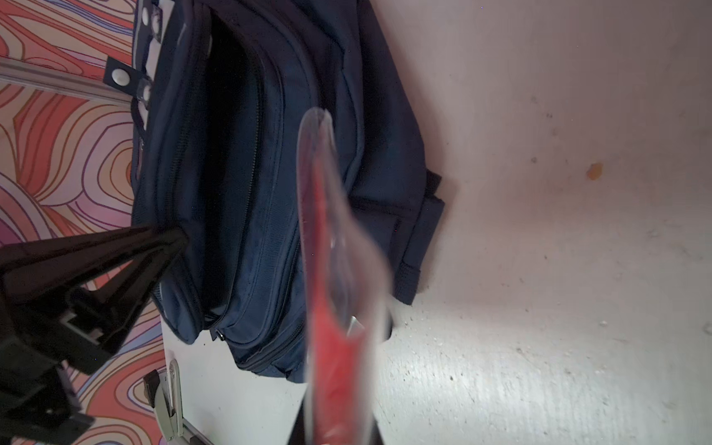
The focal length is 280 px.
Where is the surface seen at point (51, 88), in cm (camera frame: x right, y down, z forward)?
(-69.7, -28.5, 61.1)

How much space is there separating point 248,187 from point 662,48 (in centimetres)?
23.3

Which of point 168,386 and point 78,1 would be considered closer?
point 78,1

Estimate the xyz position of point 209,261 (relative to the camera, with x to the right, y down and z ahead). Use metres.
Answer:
(-0.121, 0.030, 0.224)

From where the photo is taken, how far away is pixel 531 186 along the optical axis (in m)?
0.171

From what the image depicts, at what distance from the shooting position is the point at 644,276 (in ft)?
0.469

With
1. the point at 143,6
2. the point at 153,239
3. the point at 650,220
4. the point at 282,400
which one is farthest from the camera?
the point at 282,400

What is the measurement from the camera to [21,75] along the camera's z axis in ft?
1.884

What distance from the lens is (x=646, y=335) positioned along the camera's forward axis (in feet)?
0.468

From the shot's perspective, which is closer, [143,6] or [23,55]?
[143,6]

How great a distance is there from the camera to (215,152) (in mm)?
202

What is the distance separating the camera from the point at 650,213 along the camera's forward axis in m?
0.141

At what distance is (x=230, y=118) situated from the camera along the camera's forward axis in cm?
19.3

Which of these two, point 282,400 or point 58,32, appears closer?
point 282,400

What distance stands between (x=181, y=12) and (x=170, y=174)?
90 millimetres

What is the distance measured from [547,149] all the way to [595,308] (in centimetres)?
8.4

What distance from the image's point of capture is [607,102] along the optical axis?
15.0 cm

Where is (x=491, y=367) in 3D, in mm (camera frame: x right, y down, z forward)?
(89, 89, 187)

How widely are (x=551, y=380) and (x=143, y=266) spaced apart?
26.7cm

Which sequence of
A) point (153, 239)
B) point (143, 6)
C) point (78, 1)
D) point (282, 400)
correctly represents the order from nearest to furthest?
point (153, 239)
point (143, 6)
point (282, 400)
point (78, 1)

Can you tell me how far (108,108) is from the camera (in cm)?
68.7

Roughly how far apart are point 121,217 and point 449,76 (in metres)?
0.808

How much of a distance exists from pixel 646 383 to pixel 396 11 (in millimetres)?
265
